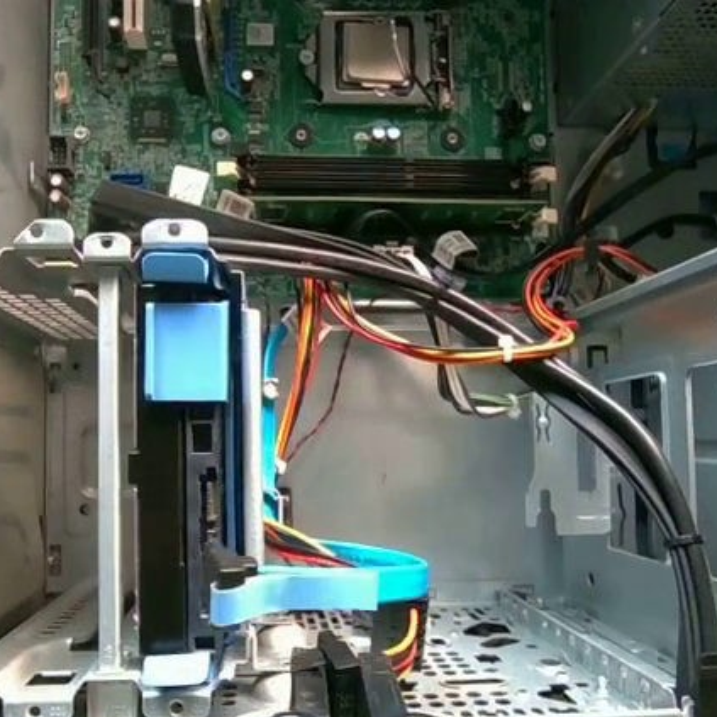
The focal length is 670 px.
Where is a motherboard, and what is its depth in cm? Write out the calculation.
Location: (360, 119)
Edges: (50, 147), (551, 147)
Span in pixels = 551 - 50 = 501 px
Actual span: about 24.2 cm
Depth = focal length * actual span / span in pixels = 670 * 24.2 / 501 = 32.4 cm
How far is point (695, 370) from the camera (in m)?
0.226
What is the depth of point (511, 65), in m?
0.333
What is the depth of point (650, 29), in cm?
26.4
